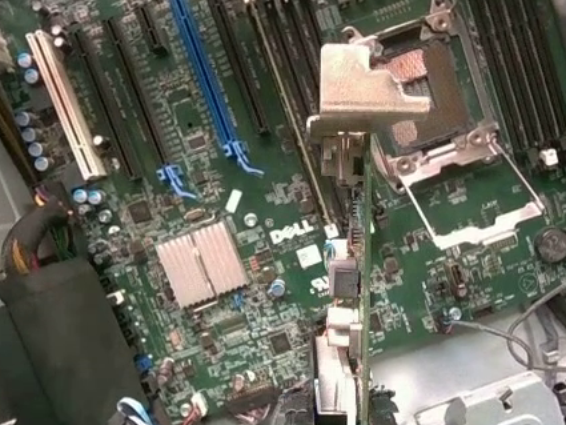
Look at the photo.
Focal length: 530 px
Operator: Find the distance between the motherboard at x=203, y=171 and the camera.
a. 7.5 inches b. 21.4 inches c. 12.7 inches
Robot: c
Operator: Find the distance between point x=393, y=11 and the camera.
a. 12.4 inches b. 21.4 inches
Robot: a
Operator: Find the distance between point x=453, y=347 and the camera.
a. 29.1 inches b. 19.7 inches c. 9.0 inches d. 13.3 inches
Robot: d
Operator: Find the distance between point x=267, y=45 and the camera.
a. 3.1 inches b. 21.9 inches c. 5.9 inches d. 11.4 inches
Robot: d
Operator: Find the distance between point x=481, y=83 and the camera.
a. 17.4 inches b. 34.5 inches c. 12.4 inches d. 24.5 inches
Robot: c
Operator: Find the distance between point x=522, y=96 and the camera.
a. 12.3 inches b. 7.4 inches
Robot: a
